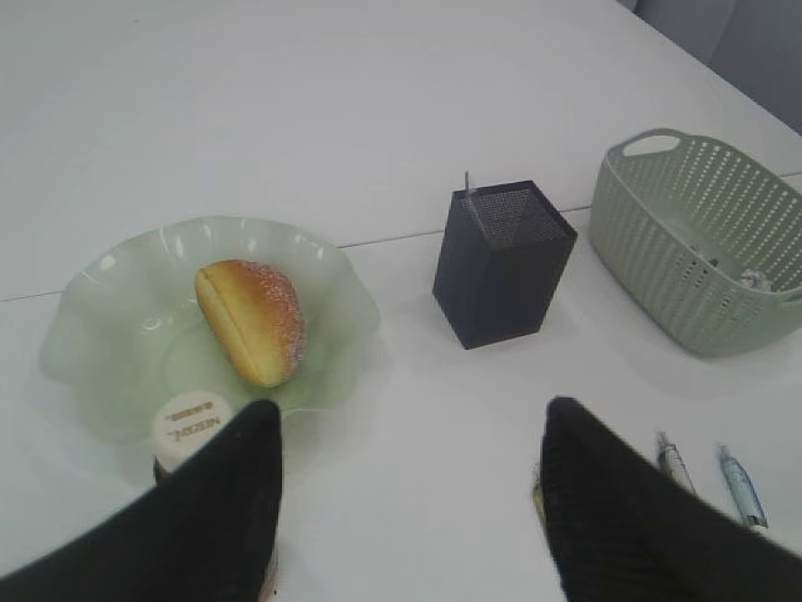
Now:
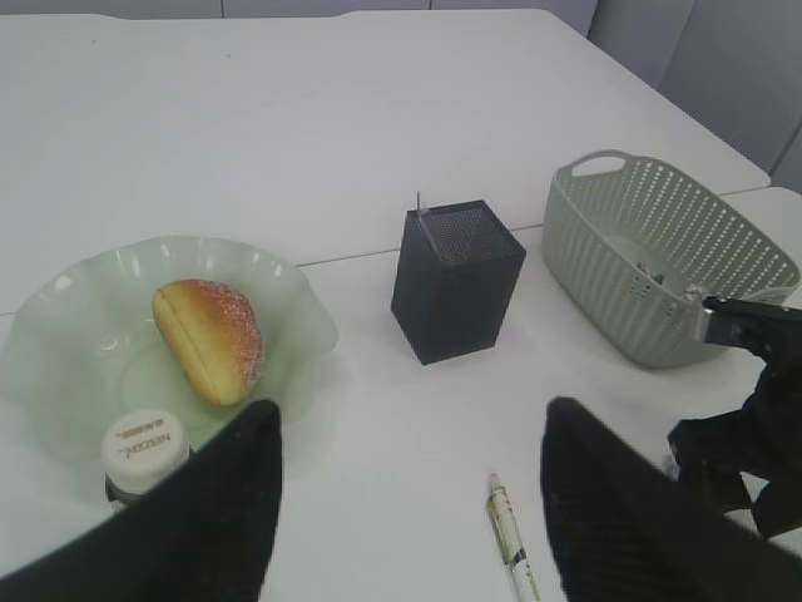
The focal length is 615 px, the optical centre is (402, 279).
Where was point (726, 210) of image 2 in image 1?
[787, 191]
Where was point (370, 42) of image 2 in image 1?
[410, 18]
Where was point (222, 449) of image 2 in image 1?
on the gripper
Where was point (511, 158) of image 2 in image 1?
[556, 137]
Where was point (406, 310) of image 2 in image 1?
[450, 294]
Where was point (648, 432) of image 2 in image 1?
[699, 422]
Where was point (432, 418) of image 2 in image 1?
[476, 404]
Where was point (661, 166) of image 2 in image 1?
[717, 145]
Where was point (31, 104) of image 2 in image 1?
[75, 84]
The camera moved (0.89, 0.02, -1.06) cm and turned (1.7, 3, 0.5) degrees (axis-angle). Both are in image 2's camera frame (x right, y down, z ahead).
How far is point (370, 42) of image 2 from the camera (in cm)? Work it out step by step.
Match in image 1: (410, 18)
Lens distortion: small
Corrected for the turn = (410, 18) rotated by (-1.7, -3, -0.5) degrees = (376, 39)
Shift in x = 376 - 370 = 6 px, too small to triangulate
Estimated depth ~ 99.3 cm
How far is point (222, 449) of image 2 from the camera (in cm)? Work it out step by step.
Match in image 1: it moves with the camera, so can't triangulate
Estimated depth ~ 9.6 cm
